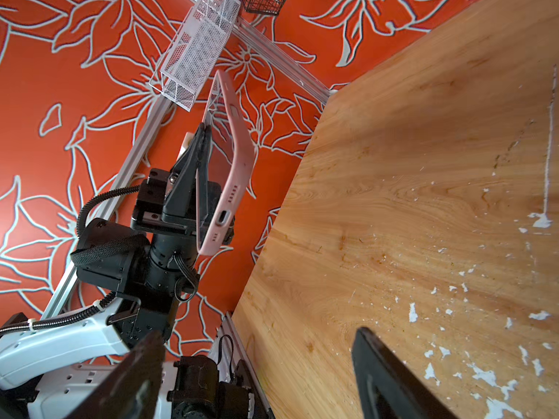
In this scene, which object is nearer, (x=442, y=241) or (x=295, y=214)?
(x=442, y=241)

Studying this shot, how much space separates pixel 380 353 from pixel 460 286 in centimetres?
24.0

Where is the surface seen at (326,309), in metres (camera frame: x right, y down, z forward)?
(0.073, 0.149, 0.408)

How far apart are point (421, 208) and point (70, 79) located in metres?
0.807

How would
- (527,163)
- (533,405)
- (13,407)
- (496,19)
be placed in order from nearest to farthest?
(533,405) < (527,163) < (13,407) < (496,19)

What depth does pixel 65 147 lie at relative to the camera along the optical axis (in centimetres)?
56.9

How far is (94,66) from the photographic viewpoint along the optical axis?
586 millimetres

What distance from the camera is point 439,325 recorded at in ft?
0.878

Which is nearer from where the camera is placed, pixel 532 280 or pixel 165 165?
pixel 532 280

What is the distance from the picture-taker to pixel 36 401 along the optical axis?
0.314 meters

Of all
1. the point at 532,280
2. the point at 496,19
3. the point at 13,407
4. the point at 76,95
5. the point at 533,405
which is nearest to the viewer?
the point at 533,405

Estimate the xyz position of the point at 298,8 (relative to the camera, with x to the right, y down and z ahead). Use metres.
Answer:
(0.045, -0.472, 0.604)

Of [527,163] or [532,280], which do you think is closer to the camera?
[532,280]

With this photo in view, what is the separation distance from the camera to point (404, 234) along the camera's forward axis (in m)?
0.349

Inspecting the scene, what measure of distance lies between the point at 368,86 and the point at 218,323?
74.0 cm

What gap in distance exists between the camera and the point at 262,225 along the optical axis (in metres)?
0.790

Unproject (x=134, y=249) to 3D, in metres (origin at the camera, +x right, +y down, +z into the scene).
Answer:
(-0.160, 0.042, 0.260)

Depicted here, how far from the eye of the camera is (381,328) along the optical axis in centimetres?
31.7

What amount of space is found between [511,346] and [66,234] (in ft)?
2.664

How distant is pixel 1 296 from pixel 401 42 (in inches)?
42.79

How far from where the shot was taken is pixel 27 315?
21.99 inches

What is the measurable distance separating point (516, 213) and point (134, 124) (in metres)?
0.755

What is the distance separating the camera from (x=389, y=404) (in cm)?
7.7
